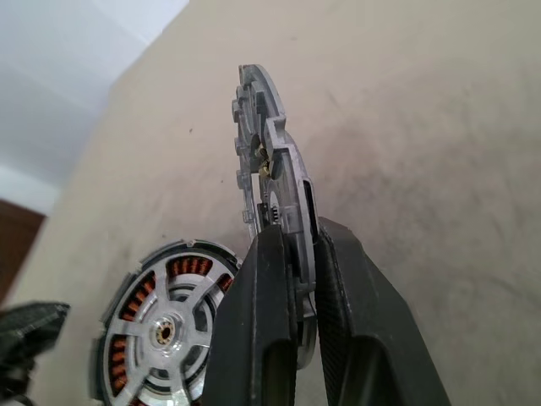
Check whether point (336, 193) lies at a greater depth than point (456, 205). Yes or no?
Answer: yes
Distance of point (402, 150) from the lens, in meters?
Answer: 0.149 m, roughly.
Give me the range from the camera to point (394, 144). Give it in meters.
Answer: Maybe 0.154 m.
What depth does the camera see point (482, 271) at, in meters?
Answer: It's roughly 0.110 m from the lens.
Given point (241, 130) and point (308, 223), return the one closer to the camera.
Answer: Point (308, 223) is in front.
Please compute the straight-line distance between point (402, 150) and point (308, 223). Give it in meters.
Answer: Around 0.097 m, point to point.
